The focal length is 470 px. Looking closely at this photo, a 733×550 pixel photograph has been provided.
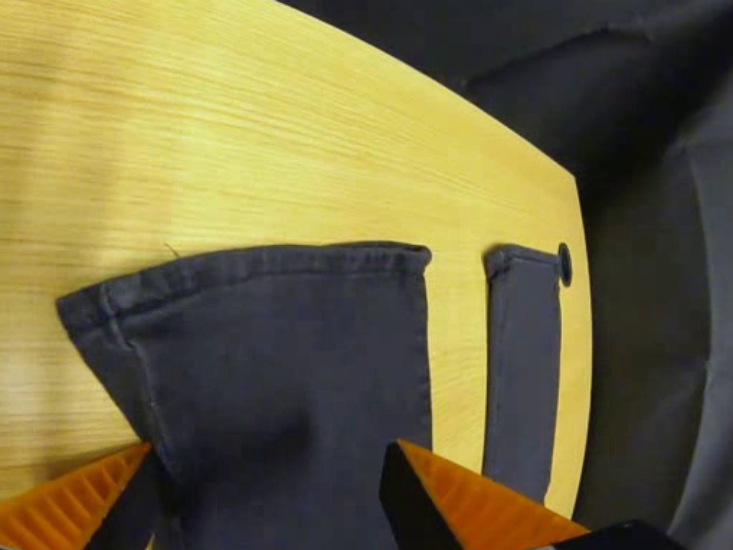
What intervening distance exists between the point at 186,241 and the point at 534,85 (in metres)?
0.669

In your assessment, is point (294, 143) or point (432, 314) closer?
point (294, 143)

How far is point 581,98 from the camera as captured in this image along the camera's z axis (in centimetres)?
61.8

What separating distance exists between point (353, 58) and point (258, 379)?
213 mm

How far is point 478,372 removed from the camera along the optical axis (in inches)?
12.59

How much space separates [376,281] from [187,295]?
10.7cm

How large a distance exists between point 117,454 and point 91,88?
14.4 centimetres

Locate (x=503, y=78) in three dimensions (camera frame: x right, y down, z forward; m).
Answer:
(0.227, -0.343, 0.643)

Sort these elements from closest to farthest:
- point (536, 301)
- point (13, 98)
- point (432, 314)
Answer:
1. point (13, 98)
2. point (432, 314)
3. point (536, 301)

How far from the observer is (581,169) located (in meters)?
0.651

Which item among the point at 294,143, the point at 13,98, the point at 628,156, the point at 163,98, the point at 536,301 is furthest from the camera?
the point at 628,156

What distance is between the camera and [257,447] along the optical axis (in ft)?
0.543

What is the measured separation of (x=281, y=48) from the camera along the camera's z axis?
0.675ft

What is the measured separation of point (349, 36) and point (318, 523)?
305 millimetres

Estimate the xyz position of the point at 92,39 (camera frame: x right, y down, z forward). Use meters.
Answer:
(-0.098, -0.103, 0.130)

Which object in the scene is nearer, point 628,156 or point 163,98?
point 163,98

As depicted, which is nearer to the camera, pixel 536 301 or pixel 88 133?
pixel 88 133

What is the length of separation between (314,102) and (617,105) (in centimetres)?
59.1

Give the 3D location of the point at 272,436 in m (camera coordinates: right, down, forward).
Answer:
(-0.036, 0.074, 0.172)

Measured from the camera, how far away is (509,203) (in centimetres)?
39.9

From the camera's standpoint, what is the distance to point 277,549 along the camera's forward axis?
6.46 inches

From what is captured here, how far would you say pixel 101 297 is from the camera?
4.96 inches

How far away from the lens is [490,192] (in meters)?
0.368
